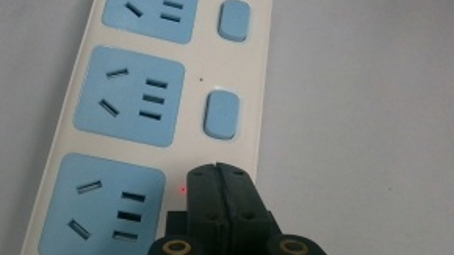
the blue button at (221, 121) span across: 1.1 centimeters
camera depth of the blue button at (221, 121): 12.2 centimeters
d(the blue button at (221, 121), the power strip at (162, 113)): 2.1 centimeters
